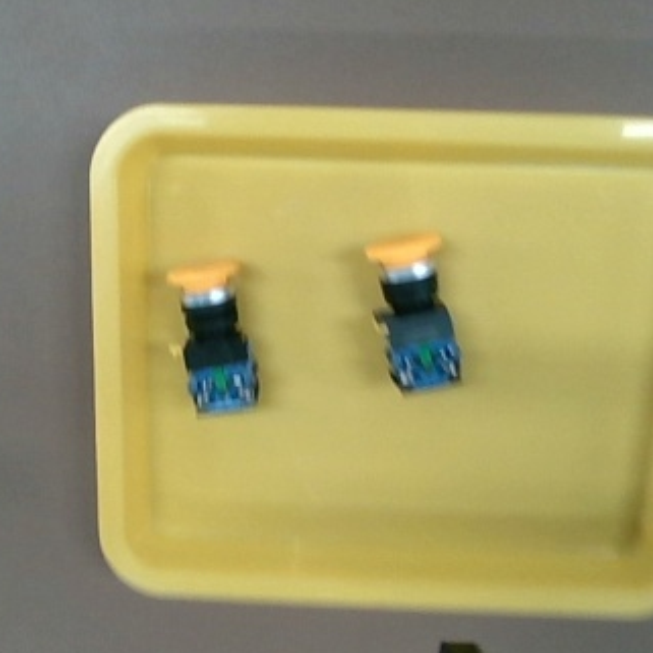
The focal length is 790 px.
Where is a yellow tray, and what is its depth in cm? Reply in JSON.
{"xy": [544, 485], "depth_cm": 45.4}
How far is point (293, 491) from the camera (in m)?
0.462
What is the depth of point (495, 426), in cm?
44.7
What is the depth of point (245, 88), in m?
0.407
